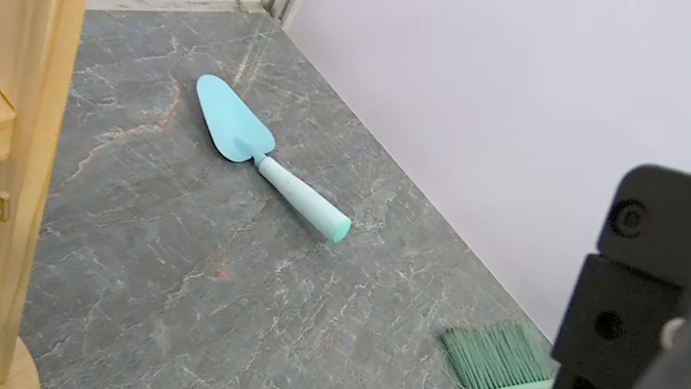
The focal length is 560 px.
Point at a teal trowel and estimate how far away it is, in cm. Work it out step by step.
Location: (243, 137)
Opposite edges: (196, 88), (335, 242)
Apparent size = √((335 - 196)² + (242 - 88)²) = 207 px
True size ≈ 19.1 cm
Distance from the camera = focal length · true size / apparent size = 560 · 19.1 / 207 = 51.7 cm
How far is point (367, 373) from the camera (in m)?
0.460
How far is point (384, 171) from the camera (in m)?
0.655
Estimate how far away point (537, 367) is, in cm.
56.0
